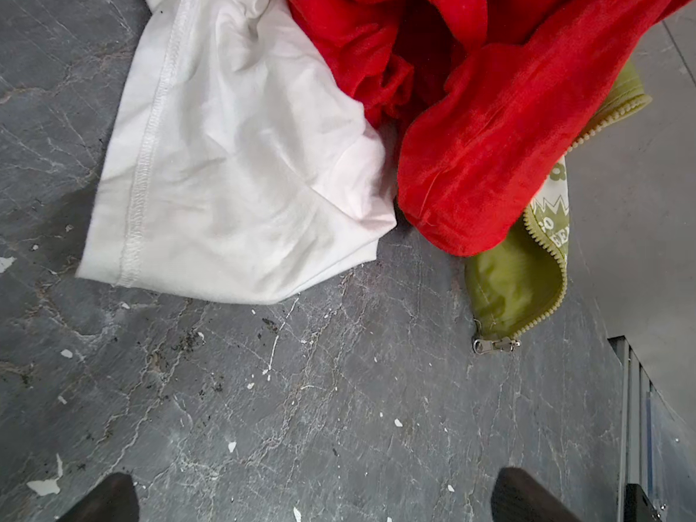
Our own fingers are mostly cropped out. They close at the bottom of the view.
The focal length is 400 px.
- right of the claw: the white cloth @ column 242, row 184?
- no
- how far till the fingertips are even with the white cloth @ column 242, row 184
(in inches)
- about 5.6in
